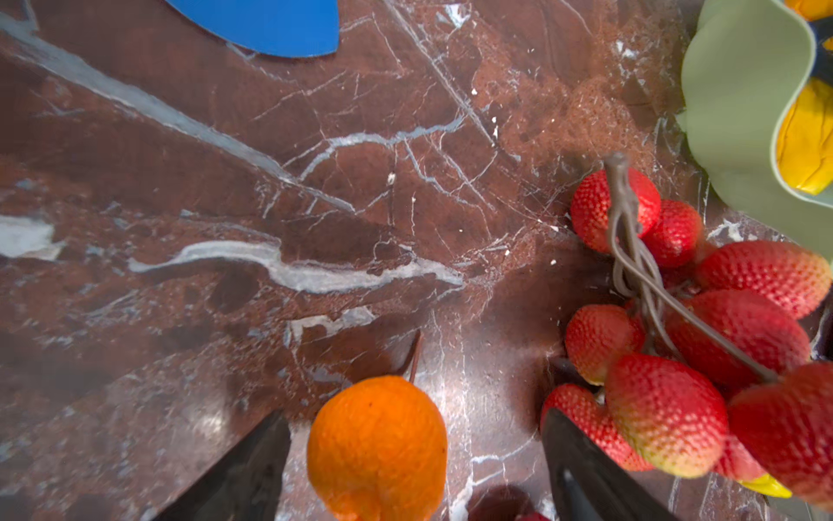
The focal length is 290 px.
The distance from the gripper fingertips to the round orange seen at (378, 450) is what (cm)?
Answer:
~1.3cm
